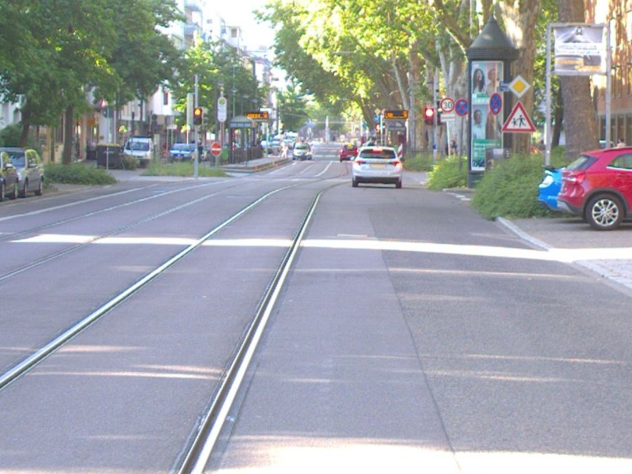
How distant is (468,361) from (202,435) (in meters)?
4.61

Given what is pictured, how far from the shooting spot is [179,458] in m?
11.5

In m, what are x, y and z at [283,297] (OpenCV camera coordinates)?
(-0.32, 0.59, 23.13)

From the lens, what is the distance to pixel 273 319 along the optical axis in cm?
2029

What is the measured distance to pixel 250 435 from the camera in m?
12.2

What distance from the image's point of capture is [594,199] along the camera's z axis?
4233 centimetres

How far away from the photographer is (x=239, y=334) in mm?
18629

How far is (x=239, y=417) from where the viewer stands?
13.3 meters

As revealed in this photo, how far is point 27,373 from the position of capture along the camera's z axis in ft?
50.8

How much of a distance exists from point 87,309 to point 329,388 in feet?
21.2

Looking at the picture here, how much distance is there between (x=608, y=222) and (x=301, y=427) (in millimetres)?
29987

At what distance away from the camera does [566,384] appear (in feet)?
49.8

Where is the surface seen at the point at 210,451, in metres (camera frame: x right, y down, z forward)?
(-0.52, 1.06, 11.68)

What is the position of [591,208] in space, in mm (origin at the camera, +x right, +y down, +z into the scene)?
(4999, -505, 42416)

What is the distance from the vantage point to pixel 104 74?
7922 centimetres
